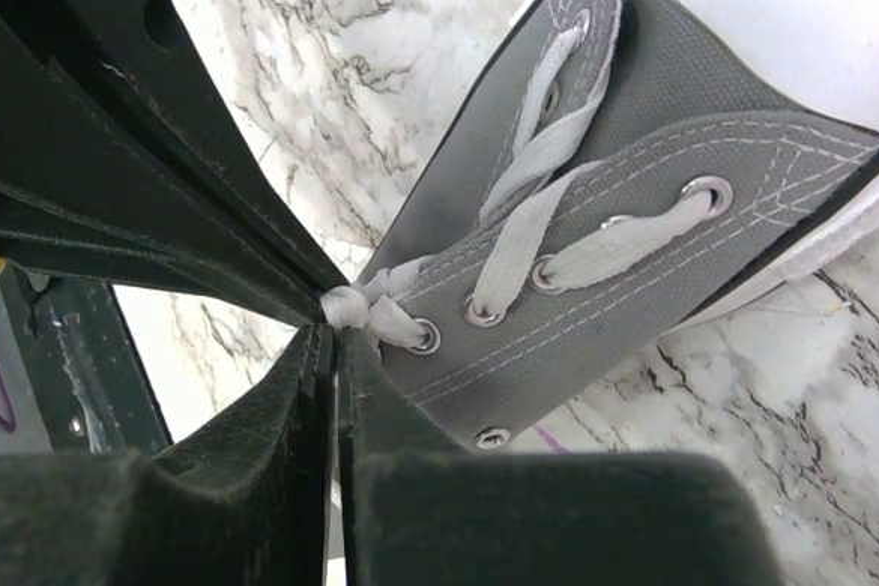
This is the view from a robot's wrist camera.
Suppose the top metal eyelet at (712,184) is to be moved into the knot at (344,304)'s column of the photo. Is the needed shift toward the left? yes
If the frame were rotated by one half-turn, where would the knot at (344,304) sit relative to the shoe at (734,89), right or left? right
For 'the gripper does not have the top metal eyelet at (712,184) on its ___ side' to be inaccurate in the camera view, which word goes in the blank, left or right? right
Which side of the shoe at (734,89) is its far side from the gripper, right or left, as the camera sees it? right
